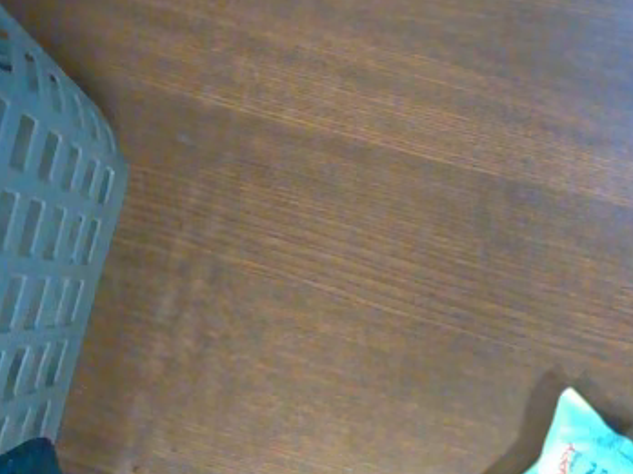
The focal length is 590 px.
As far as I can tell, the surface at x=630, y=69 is 37.9 centimeters from the camera.
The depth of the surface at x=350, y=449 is 37.1 centimeters.
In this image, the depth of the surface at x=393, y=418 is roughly 37.0 centimeters.
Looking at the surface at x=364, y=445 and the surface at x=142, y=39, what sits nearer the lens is the surface at x=364, y=445.
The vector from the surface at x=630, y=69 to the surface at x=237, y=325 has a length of 31.0 centimeters.
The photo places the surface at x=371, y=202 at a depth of 39.1 centimeters.
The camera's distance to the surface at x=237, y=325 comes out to 39.2 centimeters.
